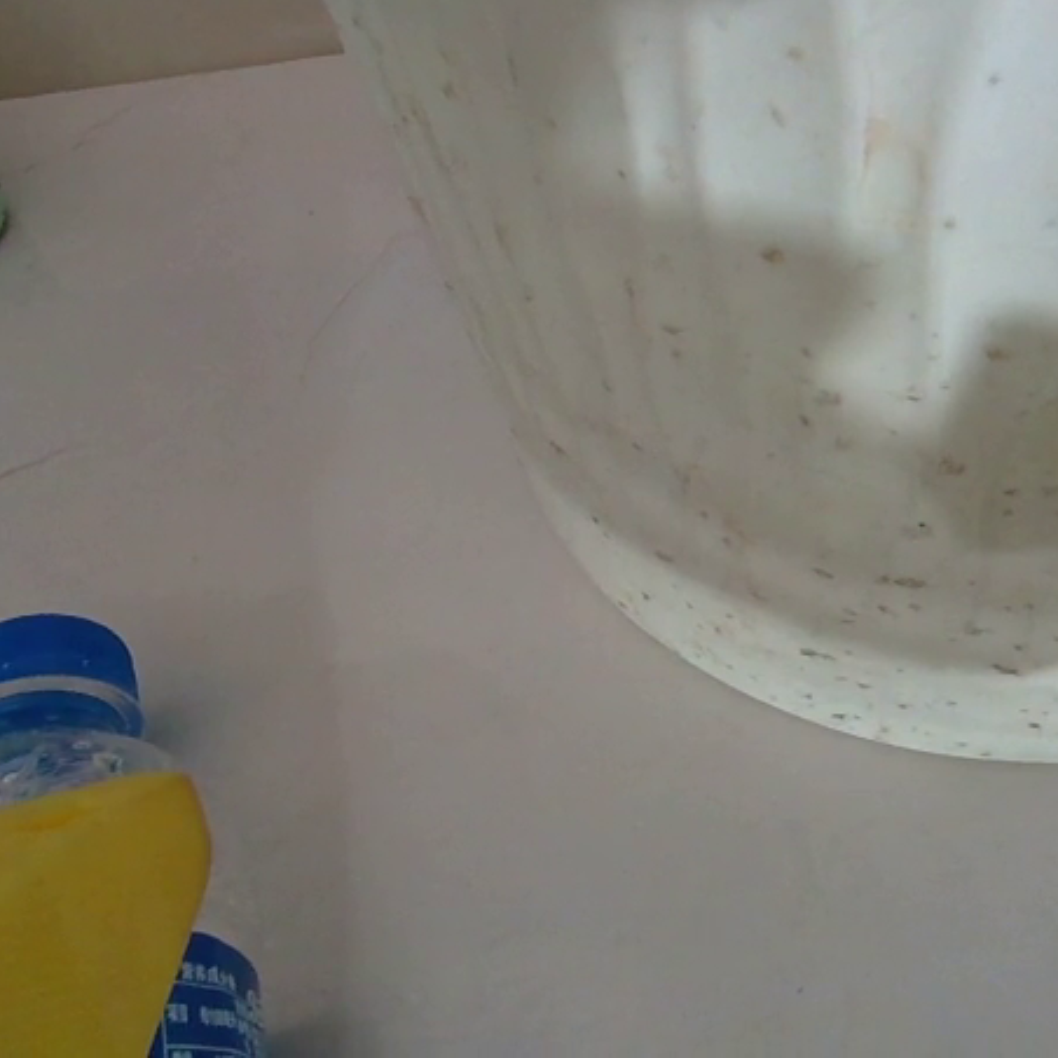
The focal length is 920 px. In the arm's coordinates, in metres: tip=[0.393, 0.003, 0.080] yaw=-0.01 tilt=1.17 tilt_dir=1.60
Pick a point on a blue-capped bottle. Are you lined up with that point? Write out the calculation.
Blue-capped bottle: pixel (29, 719)
Going straight down, the gripper lands at: (696, 982)
Error right in the picture: about -0.107 m
Error up in the picture: about 0.034 m
Picture right, in the arm's axes = (cos(yaw), sin(yaw)) = (cos(-0.01), sin(-0.01)) = (1.000, -0.010)
Picture up, in the arm's axes = (-sin(yaw), cos(yaw)) = (0.010, 1.000)
Move = error right * picture right + error up * picture up = -0.107 * (1.000, -0.010) + 0.034 * (0.010, 1.000) = (-0.107, 0.035) m
New position = tip + move = (0.393, 0.003) + (-0.107, 0.035) = (0.286, 0.038) m
Distance to move = sqrt((-0.107)^2 + 0.035^2) = 0.113 m
Lined up (within 0.02 m)? 0.113 >= 0.02, so no
